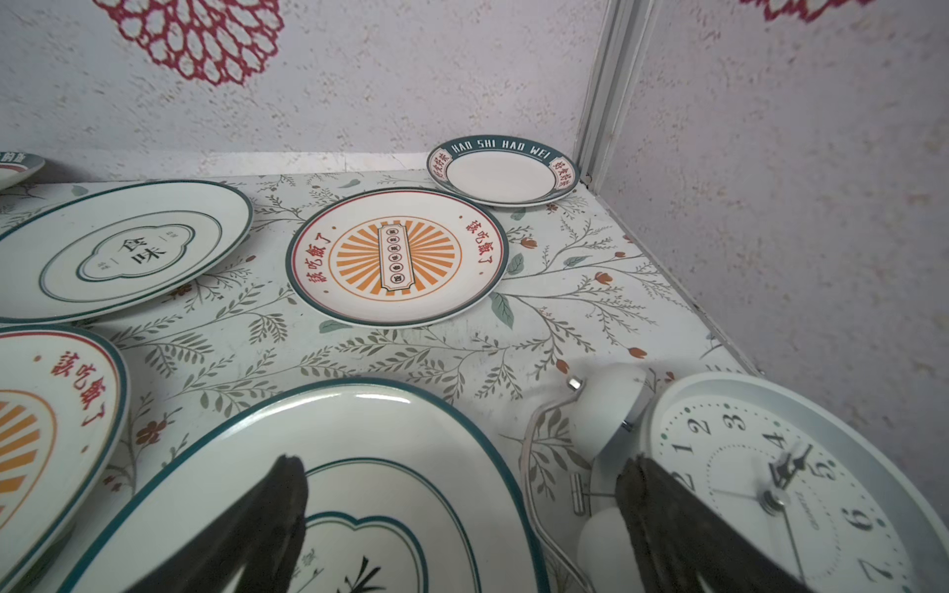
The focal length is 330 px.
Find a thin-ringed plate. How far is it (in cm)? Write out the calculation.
Pixel: (397, 256)
Opposite edges: (286, 257), (507, 257)
Apparent size = 507 - 286 = 221 px
True size ≈ 17.5 cm
Depth = focal length · true size / apparent size = 330 · 17.5 / 221 = 26.1 cm
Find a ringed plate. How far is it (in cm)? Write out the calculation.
Pixel: (509, 171)
Opposite edges: (427, 167), (578, 174)
Apparent size = √((578 - 427)² + (174 - 167)²) = 151 px
True size ≈ 17.8 cm
Depth = focal length · true size / apparent size = 330 · 17.8 / 151 = 38.9 cm
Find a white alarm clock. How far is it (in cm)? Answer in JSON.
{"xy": [796, 480], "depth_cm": 13.4}
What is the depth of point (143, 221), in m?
0.303
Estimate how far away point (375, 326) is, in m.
0.219
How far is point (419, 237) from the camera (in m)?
0.307
